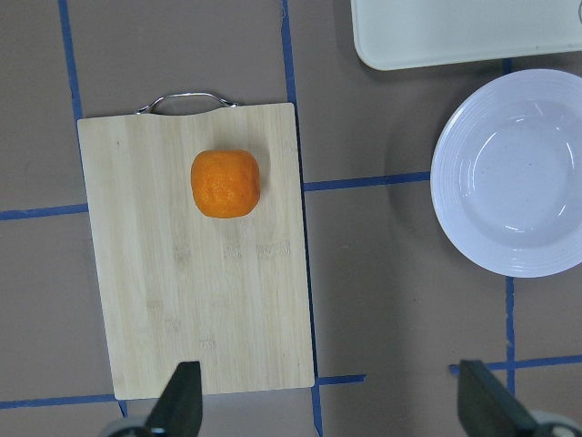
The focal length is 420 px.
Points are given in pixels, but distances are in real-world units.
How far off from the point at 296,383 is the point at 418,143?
31.6cm

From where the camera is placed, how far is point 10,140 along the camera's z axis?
476mm

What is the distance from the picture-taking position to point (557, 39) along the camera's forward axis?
460 millimetres

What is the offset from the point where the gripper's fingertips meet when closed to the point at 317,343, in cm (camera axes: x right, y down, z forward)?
(1.7, 9.2, 35.0)

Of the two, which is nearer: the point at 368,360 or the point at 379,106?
the point at 379,106

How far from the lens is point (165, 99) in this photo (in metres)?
0.469

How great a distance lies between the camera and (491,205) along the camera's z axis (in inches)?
18.87

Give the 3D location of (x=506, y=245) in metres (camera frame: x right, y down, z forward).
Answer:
(0.239, 0.028, 0.472)

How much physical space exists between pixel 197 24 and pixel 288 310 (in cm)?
33.6

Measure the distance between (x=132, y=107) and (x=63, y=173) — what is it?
110 millimetres

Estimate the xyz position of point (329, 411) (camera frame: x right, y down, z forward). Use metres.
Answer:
(0.045, 0.236, 0.523)

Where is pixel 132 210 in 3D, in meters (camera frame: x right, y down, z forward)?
(-0.181, -0.011, 0.474)

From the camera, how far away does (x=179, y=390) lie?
126mm

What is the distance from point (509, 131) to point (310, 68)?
230 mm

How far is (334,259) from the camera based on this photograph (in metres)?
0.496

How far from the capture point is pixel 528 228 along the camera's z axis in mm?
481

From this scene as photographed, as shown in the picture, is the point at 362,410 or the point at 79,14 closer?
the point at 79,14

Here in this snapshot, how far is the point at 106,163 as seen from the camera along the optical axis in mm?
466

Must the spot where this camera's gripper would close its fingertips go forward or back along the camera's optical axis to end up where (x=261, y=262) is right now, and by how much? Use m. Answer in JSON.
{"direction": "forward", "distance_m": 0.324}

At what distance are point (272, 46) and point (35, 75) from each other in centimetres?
26.5

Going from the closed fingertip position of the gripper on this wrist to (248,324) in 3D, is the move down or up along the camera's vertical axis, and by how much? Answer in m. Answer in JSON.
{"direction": "down", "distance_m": 0.065}

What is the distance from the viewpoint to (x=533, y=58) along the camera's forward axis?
46.4 centimetres

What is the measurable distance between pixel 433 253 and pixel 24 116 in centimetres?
49.3

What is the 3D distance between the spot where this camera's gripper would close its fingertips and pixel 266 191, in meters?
0.327
